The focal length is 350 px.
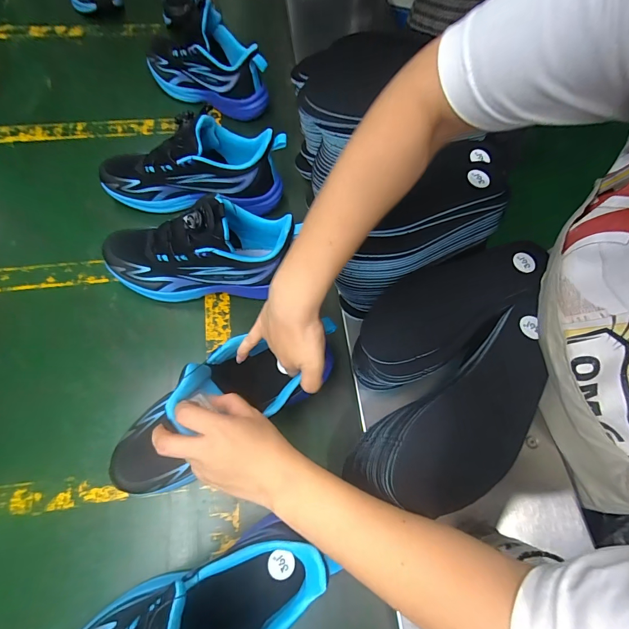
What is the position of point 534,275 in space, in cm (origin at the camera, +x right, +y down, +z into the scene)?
(26.1, -4.6, 41.2)

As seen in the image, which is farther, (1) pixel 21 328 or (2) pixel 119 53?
(2) pixel 119 53

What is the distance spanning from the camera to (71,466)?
1.401 ft

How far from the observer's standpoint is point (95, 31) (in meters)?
0.74

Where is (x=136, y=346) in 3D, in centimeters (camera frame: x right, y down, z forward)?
(-24.8, 4.4, 49.2)

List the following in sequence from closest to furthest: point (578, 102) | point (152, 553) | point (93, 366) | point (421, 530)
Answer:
point (578, 102) < point (421, 530) < point (152, 553) < point (93, 366)

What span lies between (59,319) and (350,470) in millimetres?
453

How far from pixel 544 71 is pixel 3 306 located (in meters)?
0.66

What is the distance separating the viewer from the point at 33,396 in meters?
0.46

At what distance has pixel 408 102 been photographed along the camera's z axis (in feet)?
0.81

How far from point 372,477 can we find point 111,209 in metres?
0.56

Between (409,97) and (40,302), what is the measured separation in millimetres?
549

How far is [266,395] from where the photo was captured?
437 millimetres

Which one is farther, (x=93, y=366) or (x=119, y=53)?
(x=119, y=53)

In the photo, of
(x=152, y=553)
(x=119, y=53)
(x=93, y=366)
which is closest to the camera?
(x=152, y=553)

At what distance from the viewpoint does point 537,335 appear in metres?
0.37

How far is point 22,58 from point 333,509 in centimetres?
96.7

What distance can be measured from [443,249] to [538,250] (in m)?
0.12

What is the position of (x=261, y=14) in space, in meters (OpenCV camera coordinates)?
(-0.130, -0.736, 0.857)

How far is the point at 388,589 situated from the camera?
228 millimetres

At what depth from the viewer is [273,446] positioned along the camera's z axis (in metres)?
0.29

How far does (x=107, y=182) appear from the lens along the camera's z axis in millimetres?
533

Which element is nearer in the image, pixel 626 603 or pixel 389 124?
pixel 626 603
